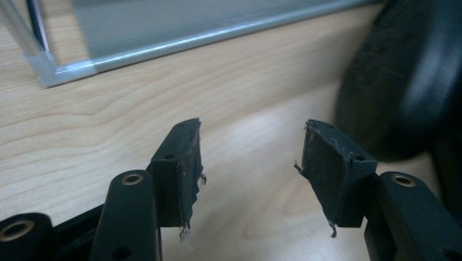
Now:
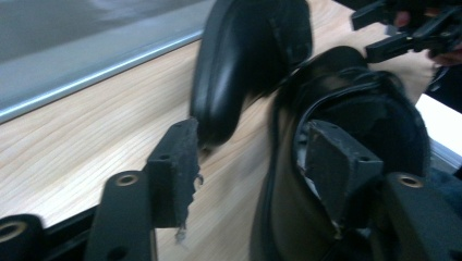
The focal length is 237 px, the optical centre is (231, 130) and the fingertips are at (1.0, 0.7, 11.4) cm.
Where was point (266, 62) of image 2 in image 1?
out of view
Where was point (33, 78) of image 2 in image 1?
[152, 23]
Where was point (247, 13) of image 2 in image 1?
out of view
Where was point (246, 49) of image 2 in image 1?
out of view
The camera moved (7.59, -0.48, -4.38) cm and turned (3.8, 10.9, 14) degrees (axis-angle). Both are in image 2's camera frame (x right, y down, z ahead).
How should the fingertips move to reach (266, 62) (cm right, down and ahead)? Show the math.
In image 1: out of view, so can't triangulate
Depth by eye ≈ 22.5 cm
Right of the camera = (x - centre x) · depth / focal length = (266 - 231) · 22.5 / 237 = 3.3 cm
Down from the camera = (y - centre y) · depth / focal length = (62 - 130) · 22.5 / 237 = -6.5 cm
From the fingertips = (right, down, depth) - fingertips = (3.3, -6.5, 22.5) - (1.0, 0.7, 11.4) = (2.3, -7.2, 11.1) cm
Between the fingers? no
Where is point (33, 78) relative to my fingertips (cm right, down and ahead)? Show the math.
In image 1: (152, 23)
Lens distortion: small
With the camera's turn undone = (152, 23) rotated by (-3.8, -10.9, -14) degrees = (77, 61)
Parallax in x = 77 - 33 = 44 px
Pixels from centre = 77 - 231 = -154 px
Depth = (focal length · move right - pixels from centre · move ahead) / parallax = (237 · 7.59 - (-154) · (-4.38)) / 44 = (1798.83 - 674.52) / 44 = 1124.31 / 44 = 25.6 cm
Right of the camera ≈ -21.6 cm
Down from the camera ≈ -5.7 cm
From the fingertips = (right, down, depth) - fingertips = (-21.6, -5.7, 25.6) - (1.0, 0.7, 11.4) = (-22.6, -6.4, 14.2) cm
Between the fingers? no
